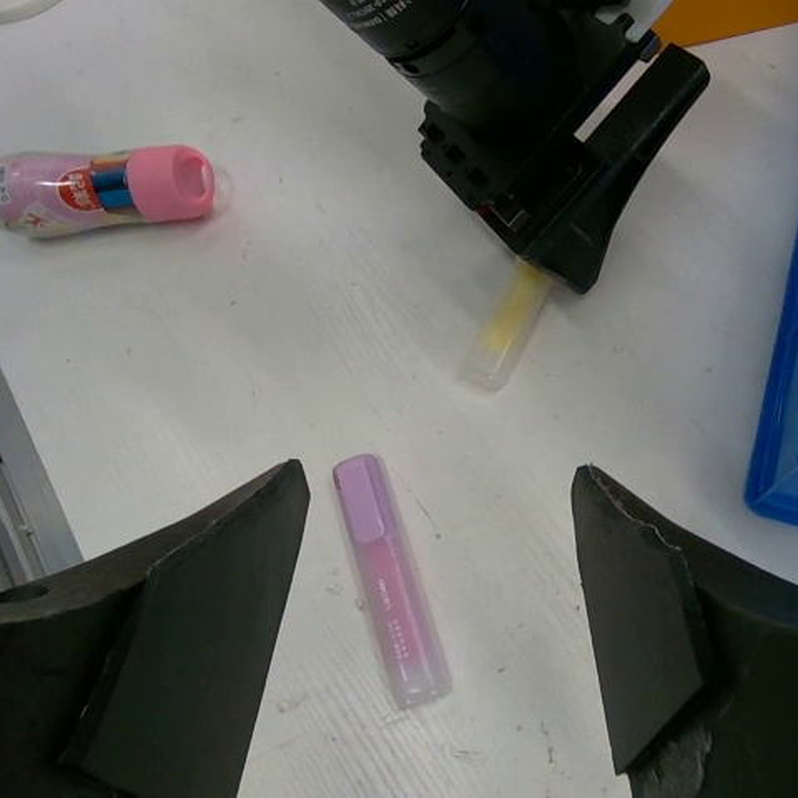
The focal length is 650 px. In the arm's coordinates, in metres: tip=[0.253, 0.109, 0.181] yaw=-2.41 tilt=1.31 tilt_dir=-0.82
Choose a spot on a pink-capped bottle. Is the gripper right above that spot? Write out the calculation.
Pink-capped bottle: pixel (39, 195)
Where the gripper would land: (488, 591)
Offset right in the image ≈ -0.257 m
Offset up in the image ≈ 0.221 m
Image right, in the arm's axes = (cos(yaw), sin(yaw)) = (cos(-2.41), sin(-2.41)) = (-0.744, -0.668)
Image up, in the arm's axes = (-sin(yaw), cos(yaw)) = (0.668, -0.744)
Move = offset right × image right + offset up × image up = -0.257 × (-0.744, -0.668) + 0.221 × (0.668, -0.744) = (0.339, 0.007) m
Target = tip + move = (0.253, 0.109) + (0.339, 0.007) = (0.592, 0.116) m
Length of the move = √(0.339² + 0.007²) = 0.339 m
Lined up (within 0.02 m)? 0.339 ≥ 0.02, so no
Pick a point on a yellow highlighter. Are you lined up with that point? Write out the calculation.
Yellow highlighter: pixel (496, 349)
Where the gripper would land: (488, 591)
Offset right in the image ≈ 0.007 m
Offset up in the image ≈ 0.124 m
Image right, in the arm's axes = (cos(yaw), sin(yaw)) = (cos(-2.41), sin(-2.41)) = (-0.744, -0.668)
Image up, in the arm's axes = (-sin(yaw), cos(yaw)) = (0.668, -0.744)
Move = offset right × image right + offset up × image up = 0.007 × (-0.744, -0.668) + 0.124 × (0.668, -0.744) = (0.078, -0.097) m
Target = tip + move = (0.253, 0.109) + (0.078, -0.097) = (0.331, 0.012) m
Length of the move = √(0.078² + (-0.097)²) = 0.124 m
Lined up (within 0.02 m)? 0.124 ≥ 0.02, so no
